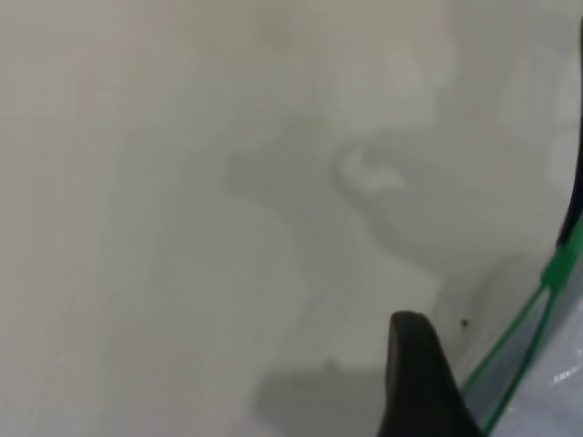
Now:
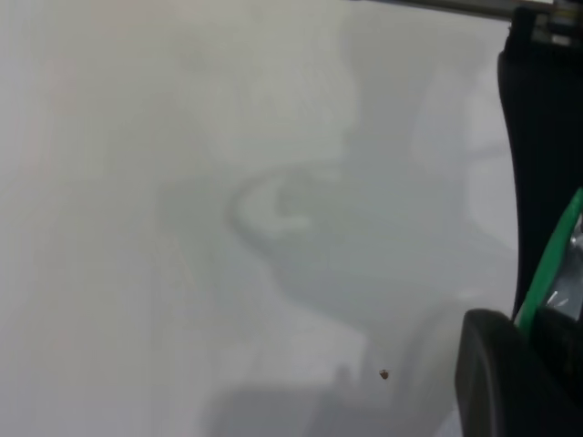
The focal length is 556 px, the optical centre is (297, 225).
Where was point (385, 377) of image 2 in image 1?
[465, 325]
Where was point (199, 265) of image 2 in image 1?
[302, 216]
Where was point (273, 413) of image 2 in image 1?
[361, 348]
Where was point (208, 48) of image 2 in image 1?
[318, 23]
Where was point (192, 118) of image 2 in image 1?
[301, 86]
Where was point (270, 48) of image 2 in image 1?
[375, 24]
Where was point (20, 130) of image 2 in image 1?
[154, 90]
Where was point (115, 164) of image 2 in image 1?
[233, 124]
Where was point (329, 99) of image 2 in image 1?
[428, 73]
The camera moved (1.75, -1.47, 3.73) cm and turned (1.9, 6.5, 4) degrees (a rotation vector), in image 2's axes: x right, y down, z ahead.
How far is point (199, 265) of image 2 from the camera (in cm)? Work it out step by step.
Same point in image 1: (302, 216)
Lens distortion: small
Corrected for the turn = (302, 216) rotated by (-1.9, -6.5, -4) degrees = (239, 236)
Shift in x = 239 - 199 = 40 px
Pixels from centre = 239 - 297 = -58 px
Depth = (focal length × move right - pixels from centre × move ahead) / shift = (556 × 1.75 - (-58) × 3.73) / 40 = (973 - (-216.34)) / 40 = 1189.34 / 40 = 29.7 cm
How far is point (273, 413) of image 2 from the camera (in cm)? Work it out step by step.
Same point in image 1: (361, 348)
Lens distortion: small
Corrected for the turn = (361, 348) rotated by (-1.9, -6.5, -4) degrees = (307, 364)
Shift in y = 364 - 413 = -49 px
Pixels from centre = 364 - 225 = 139 px
Depth = (focal length × move down - pixels from centre × move ahead) / shift = (556 × (-1.47) - 139 × 3.73) / (-49) = (-817.32 - 518.47) / (-49) = -1335.79 / (-49) = 27.3 cm
